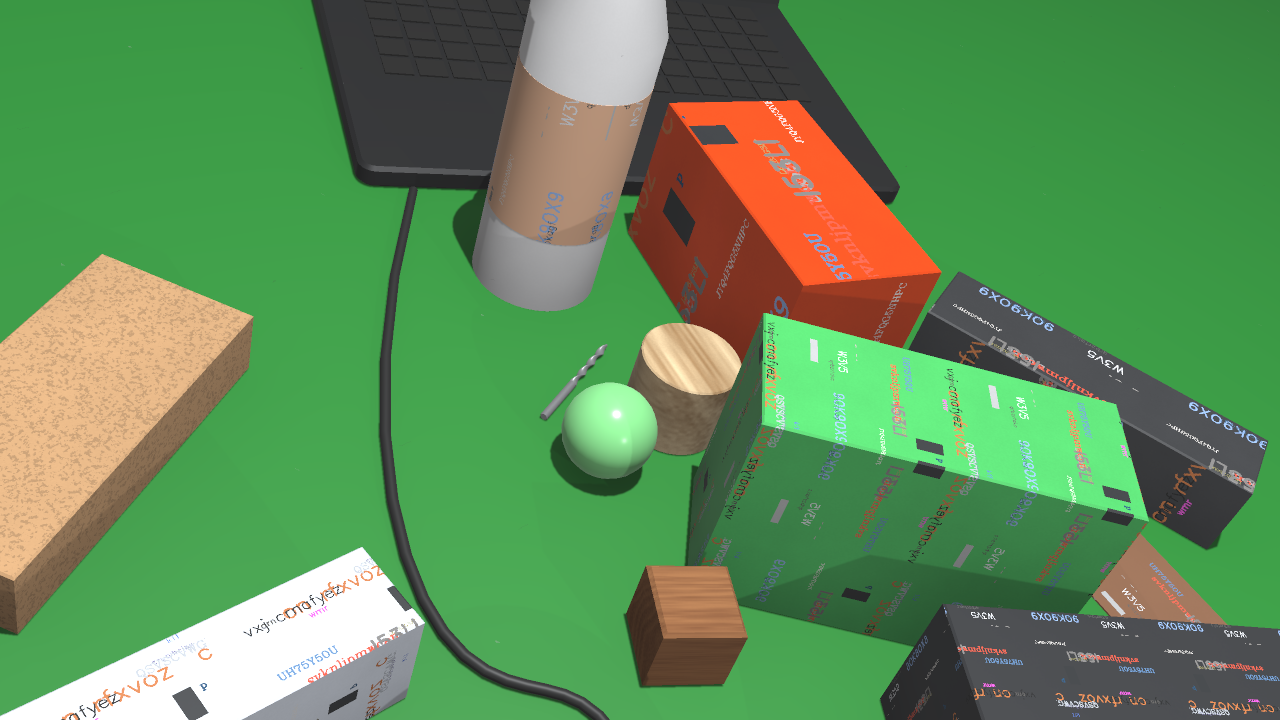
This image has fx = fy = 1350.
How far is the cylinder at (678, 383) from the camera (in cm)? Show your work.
Actual size ~ 5.2 cm
Edges: (657, 436), (702, 328)
Size in pixels = sqrt((702 - 657)**2 + (436 - 328)**2) = 117 px
Depth = focal length * actual size / size in pixels = 1350 * 5.2 / 117 = 60.0 cm
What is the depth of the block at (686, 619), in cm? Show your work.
Actual size ~ 4.3 cm
Edges: (685, 566), (688, 684)
Size in pixels = sqrt((688 - 685)**2 + (684 - 566)**2) = 118 px
Depth = focal length * actual size / size in pixels = 1350 * 4.3 / 118 = 49.2 cm
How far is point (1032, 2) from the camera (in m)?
1.071
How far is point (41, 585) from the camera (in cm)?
44.5
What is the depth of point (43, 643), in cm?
44.3
